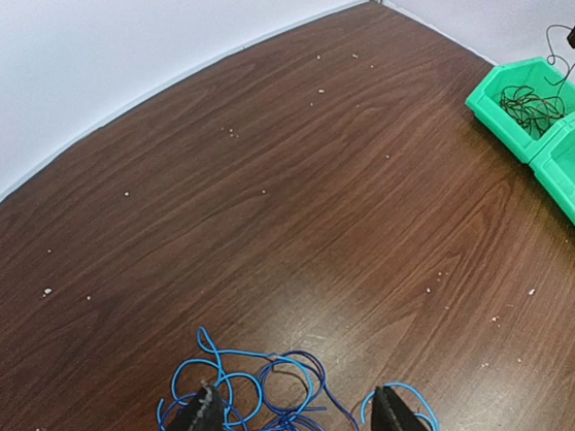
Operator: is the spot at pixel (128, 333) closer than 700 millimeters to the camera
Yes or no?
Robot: Yes
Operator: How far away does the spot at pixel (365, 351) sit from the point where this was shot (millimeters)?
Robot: 274 millimeters
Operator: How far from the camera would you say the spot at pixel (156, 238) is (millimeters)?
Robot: 331 millimeters
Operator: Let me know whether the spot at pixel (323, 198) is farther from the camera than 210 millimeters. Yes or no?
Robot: Yes
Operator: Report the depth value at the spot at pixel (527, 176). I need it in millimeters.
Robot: 377 millimeters
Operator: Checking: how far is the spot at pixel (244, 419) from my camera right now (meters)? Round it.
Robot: 0.24 meters
